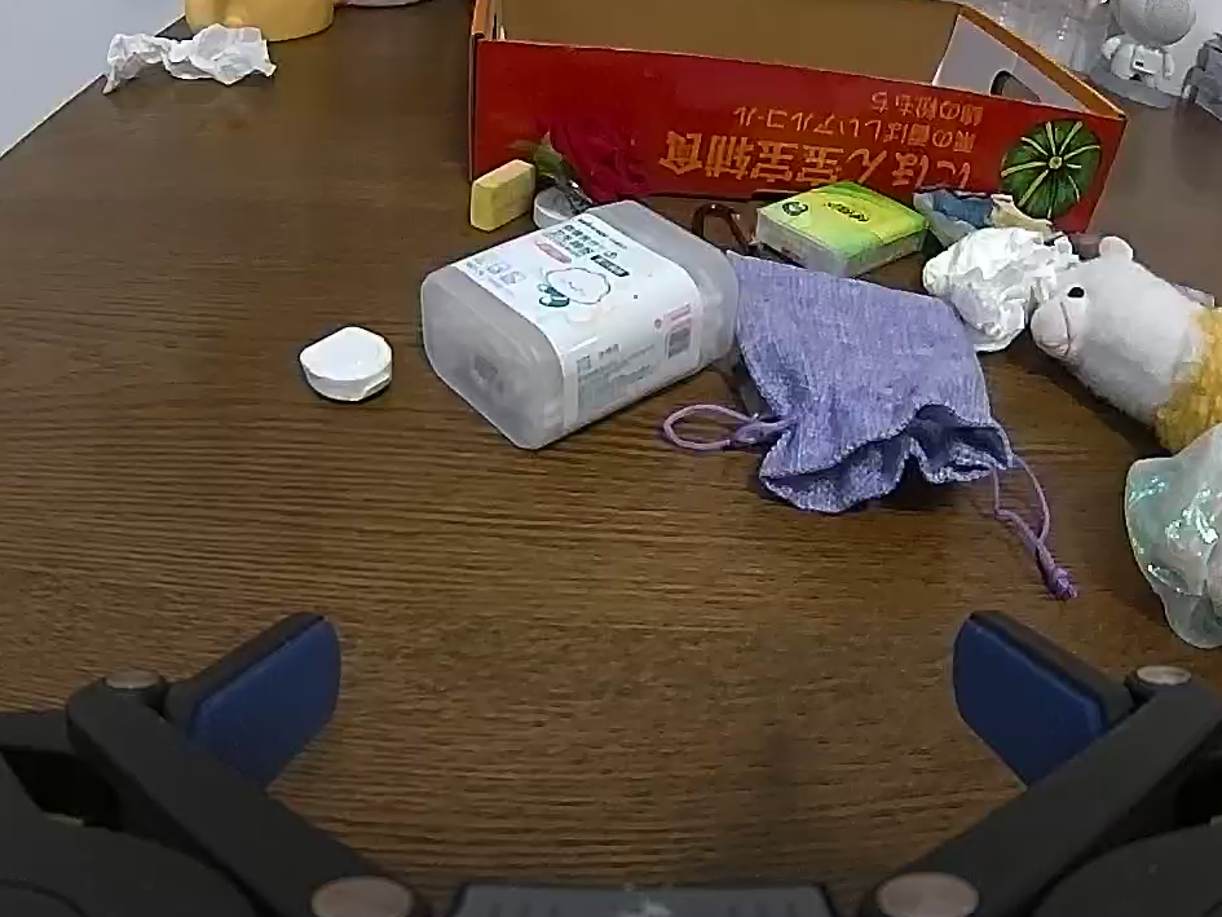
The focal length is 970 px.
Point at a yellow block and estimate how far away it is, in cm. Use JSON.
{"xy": [502, 193], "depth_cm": 39.9}
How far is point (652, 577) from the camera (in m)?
0.259
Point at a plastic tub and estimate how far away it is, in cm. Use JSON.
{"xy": [577, 339], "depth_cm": 27.6}
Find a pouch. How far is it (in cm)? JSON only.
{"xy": [848, 384], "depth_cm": 29.2}
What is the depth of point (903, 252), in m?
0.421
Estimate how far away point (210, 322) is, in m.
0.329
